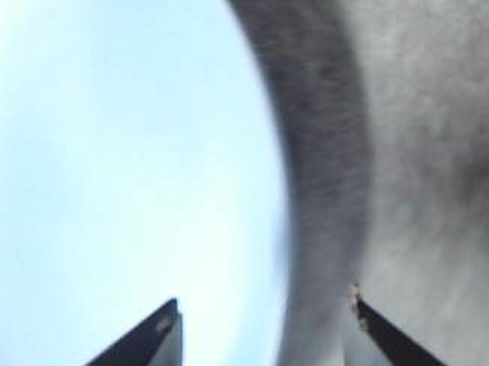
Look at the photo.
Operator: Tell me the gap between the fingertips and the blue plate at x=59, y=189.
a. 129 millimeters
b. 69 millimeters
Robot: a.
